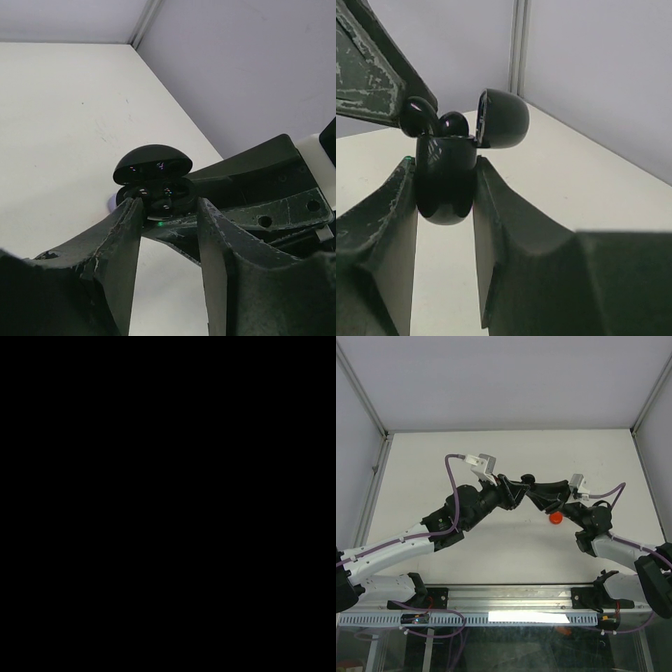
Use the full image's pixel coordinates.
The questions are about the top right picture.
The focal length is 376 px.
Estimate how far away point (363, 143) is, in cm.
72.4
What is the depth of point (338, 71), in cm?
12.1
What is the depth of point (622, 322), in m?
0.030
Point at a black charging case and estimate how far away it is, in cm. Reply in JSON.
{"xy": [447, 180], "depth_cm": 12.0}
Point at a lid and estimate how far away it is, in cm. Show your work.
Position in the image: (504, 117)
Endpoints: (500, 148), (505, 93)
Apparent size = sqrt((505 - 500)**2 + (148 - 93)**2) = 55 px
Real size ~ 1.8 cm
Depth = focal length * real size / apparent size = 376 * 1.8 / 55 = 12.3 cm
